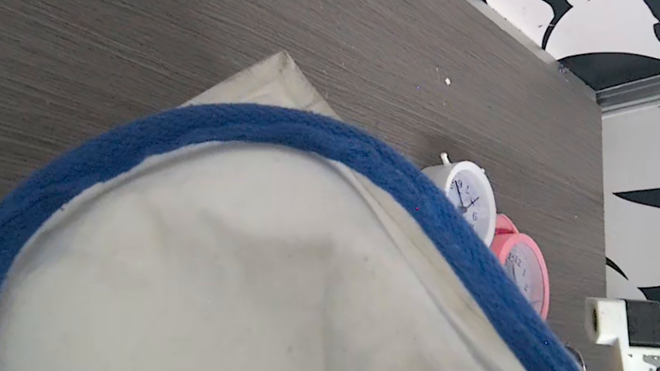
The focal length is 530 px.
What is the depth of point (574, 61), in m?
0.82
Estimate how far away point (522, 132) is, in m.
0.69
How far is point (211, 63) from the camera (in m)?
0.39
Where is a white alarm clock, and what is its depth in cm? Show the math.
Location: (457, 178)
Endpoints: (440, 156), (495, 219)
Span in pixels = √((495 − 440)² + (219 − 156)²) = 84 px
True span ≈ 8.6 cm
Distance from the camera = focal length × true span / span in pixels = 530 × 8.6 / 84 = 54.3 cm
